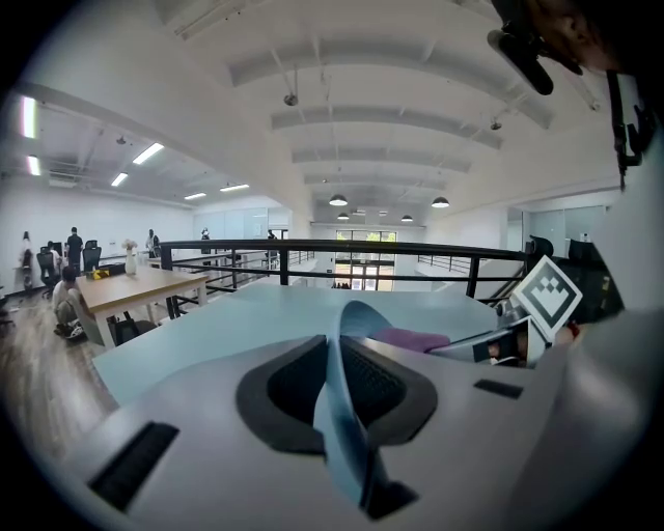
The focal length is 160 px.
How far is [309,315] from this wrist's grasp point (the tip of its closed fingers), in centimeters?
43.3

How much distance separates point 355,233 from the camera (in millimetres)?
6434

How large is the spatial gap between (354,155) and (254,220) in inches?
153.40

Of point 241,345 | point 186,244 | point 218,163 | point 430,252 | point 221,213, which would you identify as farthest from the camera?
point 221,213

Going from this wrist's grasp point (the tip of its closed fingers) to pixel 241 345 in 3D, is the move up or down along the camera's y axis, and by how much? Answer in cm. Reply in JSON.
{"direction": "down", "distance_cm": 15.3}

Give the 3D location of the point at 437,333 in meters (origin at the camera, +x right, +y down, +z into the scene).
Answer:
(0.309, 0.217, 0.387)

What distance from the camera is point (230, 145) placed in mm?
2006

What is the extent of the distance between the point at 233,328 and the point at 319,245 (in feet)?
2.322

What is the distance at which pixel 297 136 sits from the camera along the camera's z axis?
3.408 meters

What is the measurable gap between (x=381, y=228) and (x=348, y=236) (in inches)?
56.72

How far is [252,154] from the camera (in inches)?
103.70

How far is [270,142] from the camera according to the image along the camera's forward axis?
10.101 feet

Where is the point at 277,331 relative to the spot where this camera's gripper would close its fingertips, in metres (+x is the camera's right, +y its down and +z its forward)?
(-0.161, 0.146, 0.293)

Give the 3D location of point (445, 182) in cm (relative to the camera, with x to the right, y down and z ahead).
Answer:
(422.2, -292.3, 474.7)

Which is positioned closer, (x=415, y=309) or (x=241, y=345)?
(x=241, y=345)

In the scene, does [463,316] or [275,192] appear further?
[275,192]

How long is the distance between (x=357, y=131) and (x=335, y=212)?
340.0 centimetres

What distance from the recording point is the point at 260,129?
260.8 centimetres

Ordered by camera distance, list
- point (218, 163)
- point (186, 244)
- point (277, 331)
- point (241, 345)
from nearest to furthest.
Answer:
point (241, 345) < point (277, 331) < point (186, 244) < point (218, 163)

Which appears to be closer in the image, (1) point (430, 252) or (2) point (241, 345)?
(2) point (241, 345)

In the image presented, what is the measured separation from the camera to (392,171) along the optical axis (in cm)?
477.6

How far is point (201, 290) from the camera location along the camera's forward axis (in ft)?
3.009

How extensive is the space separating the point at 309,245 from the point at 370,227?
5.735 m

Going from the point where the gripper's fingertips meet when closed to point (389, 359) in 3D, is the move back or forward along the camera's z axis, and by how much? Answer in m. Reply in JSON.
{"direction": "back", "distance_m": 0.036}

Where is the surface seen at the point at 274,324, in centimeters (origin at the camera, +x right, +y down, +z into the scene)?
(-17.6, 19.5, 44.1)

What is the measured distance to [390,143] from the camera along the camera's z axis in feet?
11.582

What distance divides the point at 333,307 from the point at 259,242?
2.515 ft
